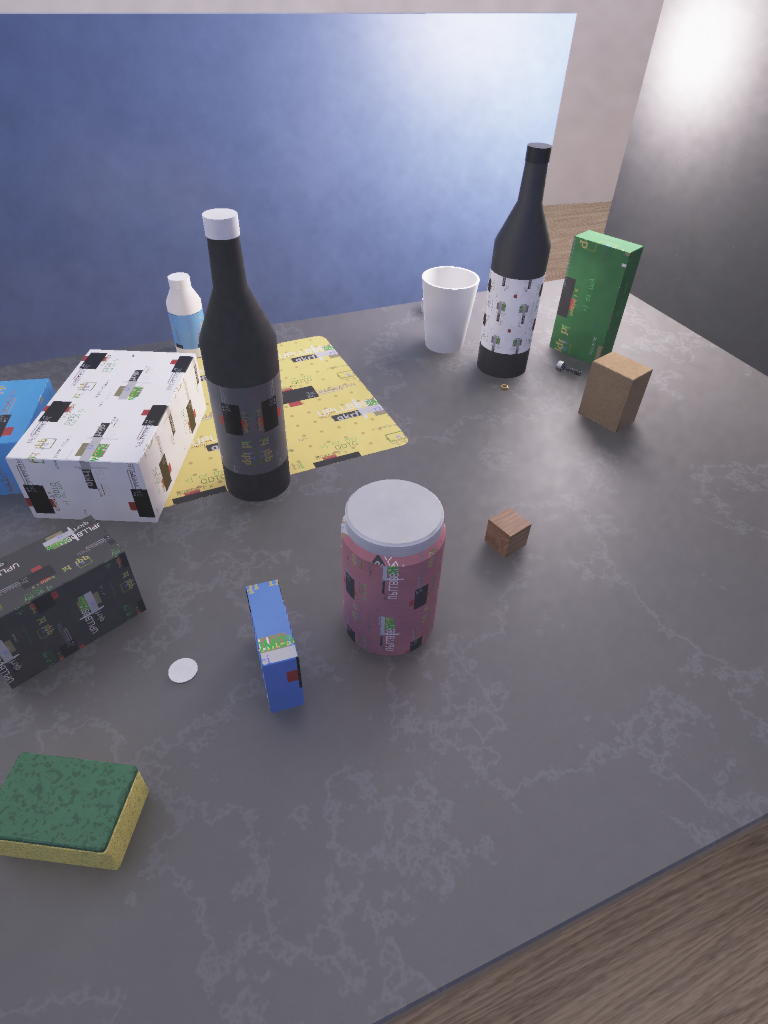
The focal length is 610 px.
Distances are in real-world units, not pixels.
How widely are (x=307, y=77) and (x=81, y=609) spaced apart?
983mm

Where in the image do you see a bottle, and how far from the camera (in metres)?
(184, 314), 0.899 metres

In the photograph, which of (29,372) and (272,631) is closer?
(272,631)

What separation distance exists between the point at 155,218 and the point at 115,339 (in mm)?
245

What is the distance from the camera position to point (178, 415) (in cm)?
73.4

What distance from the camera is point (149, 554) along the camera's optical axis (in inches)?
25.39

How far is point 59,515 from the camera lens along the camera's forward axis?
0.676 metres

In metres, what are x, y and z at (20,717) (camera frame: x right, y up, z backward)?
(-0.300, -0.170, -0.507)

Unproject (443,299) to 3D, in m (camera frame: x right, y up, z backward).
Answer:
(0.088, 0.315, -0.910)

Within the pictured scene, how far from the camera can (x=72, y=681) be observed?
1.749ft

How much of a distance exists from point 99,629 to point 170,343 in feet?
1.865

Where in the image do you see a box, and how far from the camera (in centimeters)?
[275, 646], 48.1 centimeters

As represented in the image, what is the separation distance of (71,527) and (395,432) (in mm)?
414

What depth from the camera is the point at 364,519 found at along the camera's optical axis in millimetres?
482

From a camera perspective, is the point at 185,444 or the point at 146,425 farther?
the point at 185,444

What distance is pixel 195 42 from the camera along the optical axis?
962mm

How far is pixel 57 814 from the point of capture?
1.358 feet

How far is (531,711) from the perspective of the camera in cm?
52.4
